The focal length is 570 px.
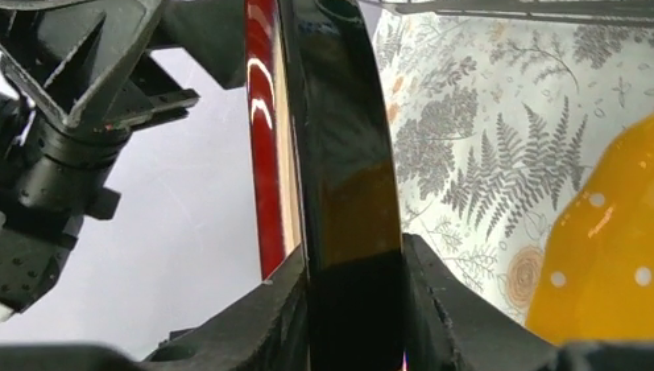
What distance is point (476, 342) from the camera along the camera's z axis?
7.7cm

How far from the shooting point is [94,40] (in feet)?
0.934

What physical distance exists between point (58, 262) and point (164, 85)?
5.81 inches

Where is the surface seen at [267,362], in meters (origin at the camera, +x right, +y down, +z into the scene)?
(-0.007, 0.022, 0.072)

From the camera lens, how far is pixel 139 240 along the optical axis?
822mm

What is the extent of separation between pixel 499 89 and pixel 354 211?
35.8 cm

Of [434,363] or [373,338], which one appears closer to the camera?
[434,363]

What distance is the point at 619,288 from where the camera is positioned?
0.237 meters

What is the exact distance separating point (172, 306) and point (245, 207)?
17.7 centimetres

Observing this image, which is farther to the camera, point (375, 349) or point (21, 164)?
point (21, 164)

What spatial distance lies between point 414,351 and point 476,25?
1.493ft

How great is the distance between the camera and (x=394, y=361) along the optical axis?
123 mm

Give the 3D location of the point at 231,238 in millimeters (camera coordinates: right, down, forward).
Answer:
(-140, 78, 859)

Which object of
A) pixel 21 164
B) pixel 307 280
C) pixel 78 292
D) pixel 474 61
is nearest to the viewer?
pixel 307 280

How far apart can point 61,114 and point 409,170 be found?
339 millimetres

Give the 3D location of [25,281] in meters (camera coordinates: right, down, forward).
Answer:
(-0.201, 0.064, 0.396)

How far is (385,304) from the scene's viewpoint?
121 mm

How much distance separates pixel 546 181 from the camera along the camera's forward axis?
0.355 m

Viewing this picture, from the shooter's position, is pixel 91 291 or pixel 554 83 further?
pixel 91 291

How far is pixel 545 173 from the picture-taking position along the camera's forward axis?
1.178 ft

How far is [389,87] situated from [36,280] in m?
0.427

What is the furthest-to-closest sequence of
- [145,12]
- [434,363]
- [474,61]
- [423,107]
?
[423,107] → [474,61] → [145,12] → [434,363]

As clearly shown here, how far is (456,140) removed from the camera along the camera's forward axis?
0.480m
